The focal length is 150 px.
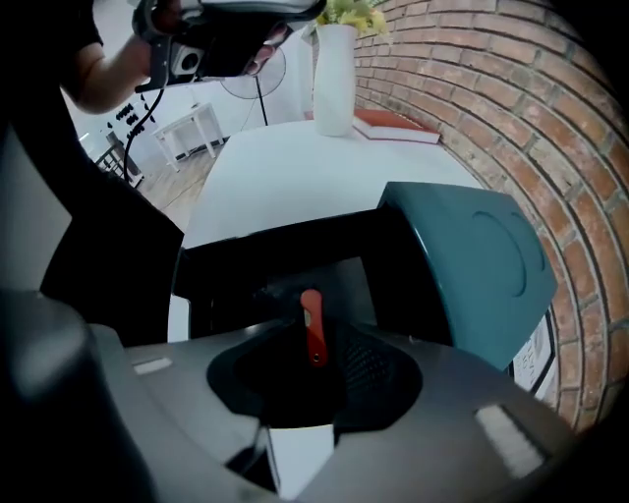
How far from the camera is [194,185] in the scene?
133.6 cm

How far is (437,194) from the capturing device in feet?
0.34

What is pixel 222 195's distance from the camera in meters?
0.21

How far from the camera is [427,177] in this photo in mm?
231

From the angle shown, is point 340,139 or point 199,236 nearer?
point 199,236

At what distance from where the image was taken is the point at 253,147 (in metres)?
0.28

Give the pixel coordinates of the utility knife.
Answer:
(312, 324)

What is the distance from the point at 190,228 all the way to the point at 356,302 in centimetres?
24.6

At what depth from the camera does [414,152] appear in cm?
27.5

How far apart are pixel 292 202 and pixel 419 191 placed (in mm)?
150

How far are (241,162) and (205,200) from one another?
0.11 metres

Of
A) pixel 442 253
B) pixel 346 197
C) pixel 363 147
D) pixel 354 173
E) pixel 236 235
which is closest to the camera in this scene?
pixel 442 253

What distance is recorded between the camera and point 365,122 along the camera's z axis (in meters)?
0.27

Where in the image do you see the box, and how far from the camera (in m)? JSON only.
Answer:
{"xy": [265, 241], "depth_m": 0.115}

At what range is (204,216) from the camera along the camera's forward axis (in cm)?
18.9

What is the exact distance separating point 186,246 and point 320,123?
0.36 metres

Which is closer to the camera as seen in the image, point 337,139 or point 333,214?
point 333,214

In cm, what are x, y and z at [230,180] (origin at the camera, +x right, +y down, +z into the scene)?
(-15.6, -12.3, 22.6)

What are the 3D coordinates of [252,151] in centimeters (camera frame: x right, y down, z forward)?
(-14.4, -21.2, 27.2)
